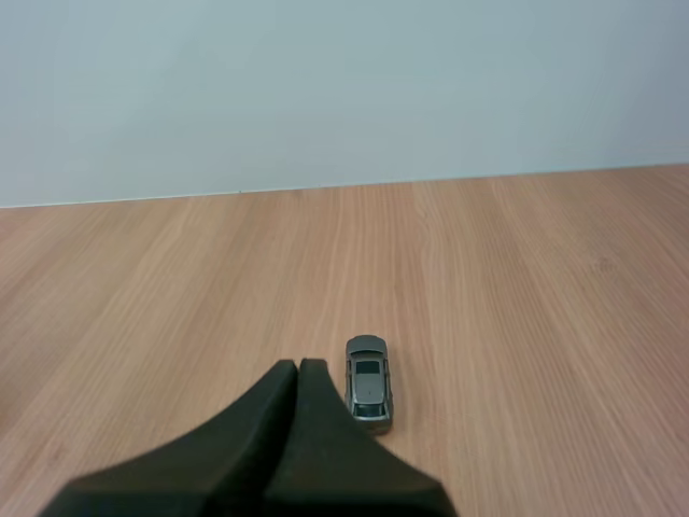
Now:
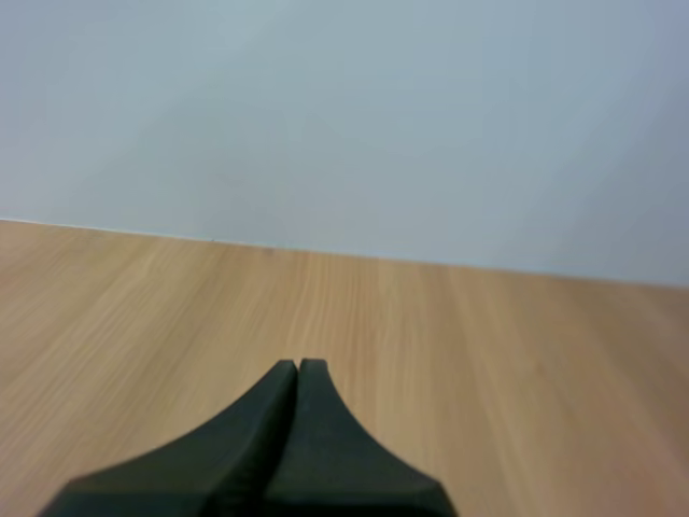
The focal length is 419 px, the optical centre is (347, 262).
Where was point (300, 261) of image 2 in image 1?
[331, 197]
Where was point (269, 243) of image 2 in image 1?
[297, 185]
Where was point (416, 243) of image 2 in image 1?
[449, 159]
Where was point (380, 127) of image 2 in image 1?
[392, 33]
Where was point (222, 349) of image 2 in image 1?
[265, 291]
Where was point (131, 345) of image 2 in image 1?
[177, 299]
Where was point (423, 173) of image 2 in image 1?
[447, 77]
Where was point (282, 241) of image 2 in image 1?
[309, 181]
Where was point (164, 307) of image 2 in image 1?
[202, 261]
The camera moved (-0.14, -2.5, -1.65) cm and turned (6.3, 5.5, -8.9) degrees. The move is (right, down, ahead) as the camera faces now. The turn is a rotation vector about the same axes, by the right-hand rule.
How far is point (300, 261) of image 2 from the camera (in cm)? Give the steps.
Match in image 1: (331, 197)
Lens distortion: small
Corrected for the turn = (331, 197) rotated by (-6.3, -5.5, 8.9) degrees = (298, 238)
Parallax in y = 238 − 261 = -23 px
Pixels from centre = 238 − 262 = -24 px
Depth = (focal length × move down − pixels from centre × move ahead) / parallax = (419 × (-2.5) − (-24) × (-1.65)) / (-23) = (-1047.5 − 39.6) / (-23) = -1087.1 / (-23) = 47.3 cm
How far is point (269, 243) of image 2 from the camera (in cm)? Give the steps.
Match in image 1: (297, 185)
Lens distortion: small
Corrected for the turn = (297, 185) rotated by (-6.3, -5.5, 8.9) degrees = (266, 221)
Parallax in y = 221 − 243 = -22 px
Pixels from centre = 221 − 262 = -41 px
Depth = (focal length × move down − pixels from centre × move ahead) / parallax = (419 × (-2.5) − (-41) × (-1.65)) / (-22) = (-1047.5 − 67.65) / (-22) = -1115.15 / (-22) = 50.7 cm
